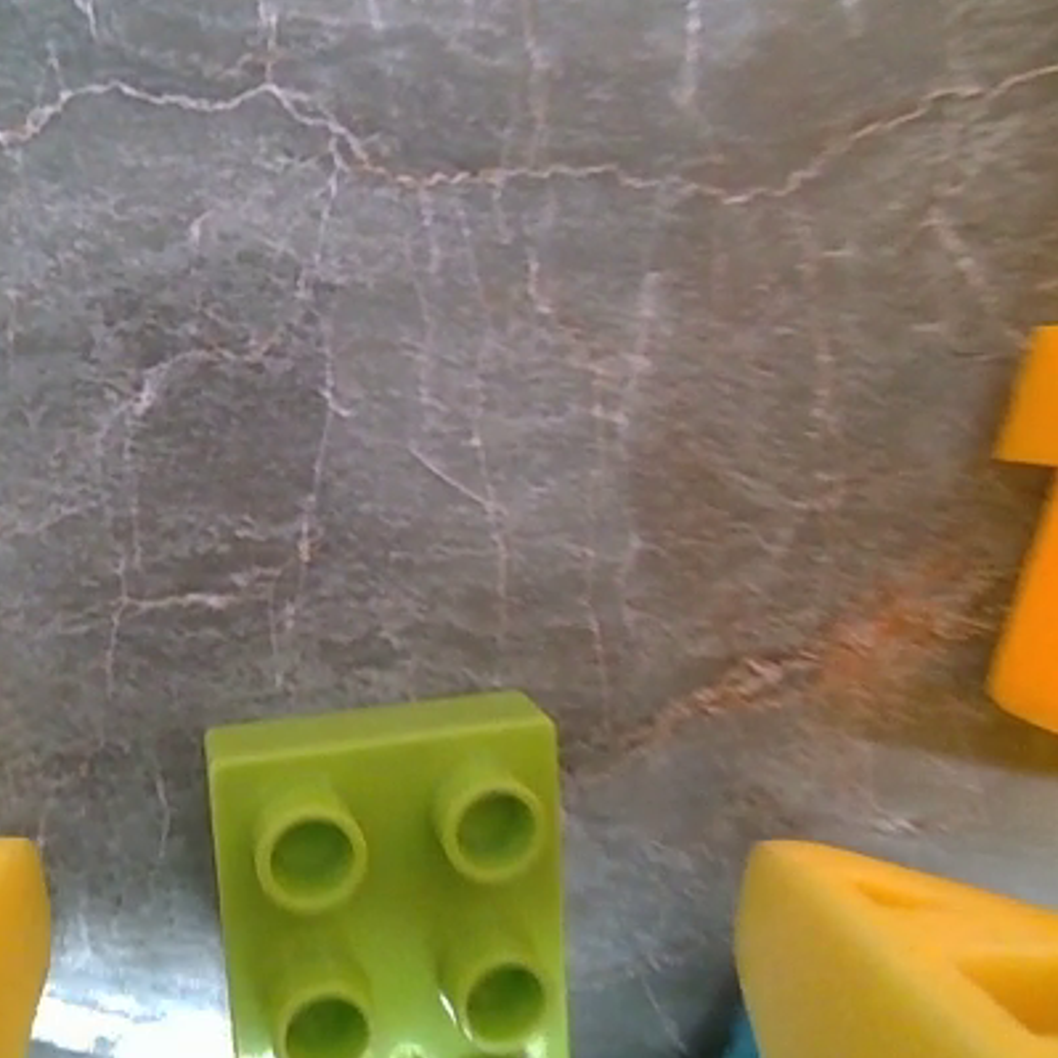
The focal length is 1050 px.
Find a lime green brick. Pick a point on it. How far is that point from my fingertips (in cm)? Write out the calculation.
Where the fingertips would meet: at (390, 889), depth ≈ 9.4 cm
Lime green brick: at (385, 916), depth ≈ 9.2 cm
Forward = object depth - fingertip depth = 9.2 - 9.4 = -0.2 cm
Right of the fingertips ≈ 0.0 cm
Down from the fingertips ≈ 0.2 cm
Straight-line distance = sqrt(forward^2 + right^2 + down^2) = sqrt((-0.2)^2 + 0.0^2 + 0.2^2) = 0.3 cm
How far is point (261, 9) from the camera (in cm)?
9.2
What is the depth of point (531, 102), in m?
0.10
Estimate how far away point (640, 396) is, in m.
0.10
